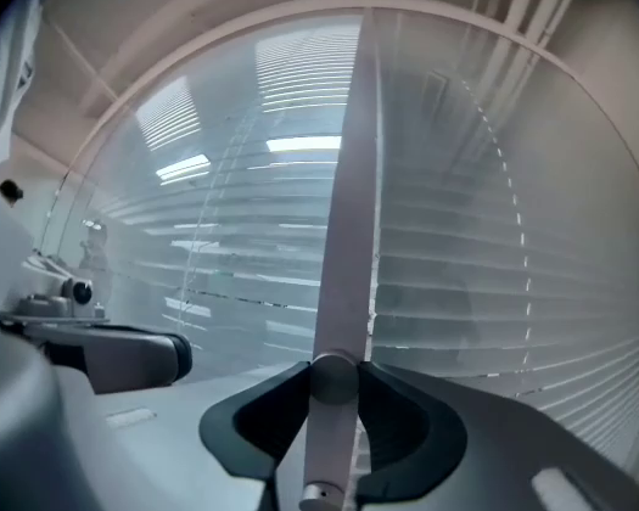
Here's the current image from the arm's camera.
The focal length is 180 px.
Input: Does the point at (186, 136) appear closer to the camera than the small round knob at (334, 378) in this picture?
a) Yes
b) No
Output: b) No
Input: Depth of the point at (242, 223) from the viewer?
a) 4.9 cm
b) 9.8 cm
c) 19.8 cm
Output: c) 19.8 cm
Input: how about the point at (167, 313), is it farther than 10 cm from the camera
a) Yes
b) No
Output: a) Yes
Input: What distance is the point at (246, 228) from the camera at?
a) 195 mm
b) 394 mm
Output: a) 195 mm
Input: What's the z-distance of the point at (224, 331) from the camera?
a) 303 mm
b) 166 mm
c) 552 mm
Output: b) 166 mm
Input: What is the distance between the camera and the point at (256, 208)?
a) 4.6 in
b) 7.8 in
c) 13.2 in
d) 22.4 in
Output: b) 7.8 in
